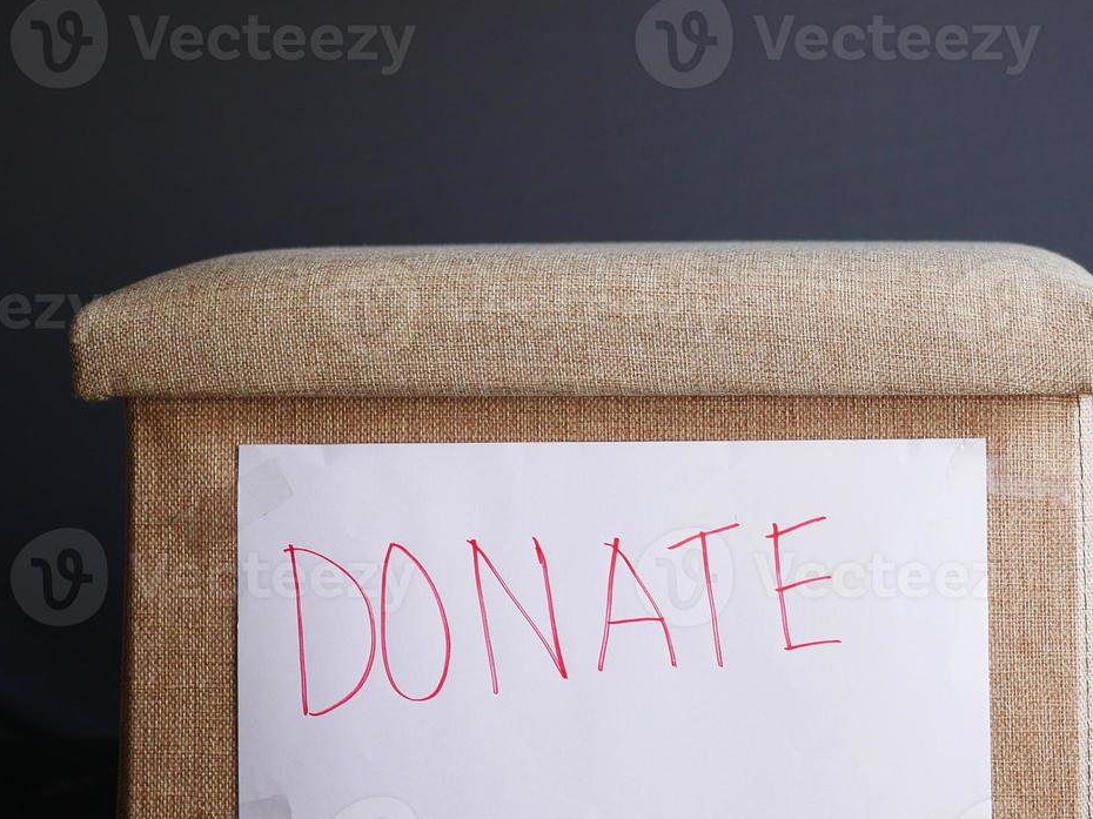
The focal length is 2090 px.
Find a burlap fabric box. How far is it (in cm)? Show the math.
Position in the image: (599, 390)
Opposite edges: (133, 458), (1091, 468)
Apparent size = √((1091 - 133)² + (468 - 458)²) = 958 px
True size ≈ 37.6 cm
Depth = focal length · true size / apparent size = 2090 · 37.6 / 958 = 82.0 cm
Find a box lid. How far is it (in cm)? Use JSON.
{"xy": [607, 321], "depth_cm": 80.2}
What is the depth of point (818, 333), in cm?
79.9
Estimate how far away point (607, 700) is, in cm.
81.6
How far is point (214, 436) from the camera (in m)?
0.83
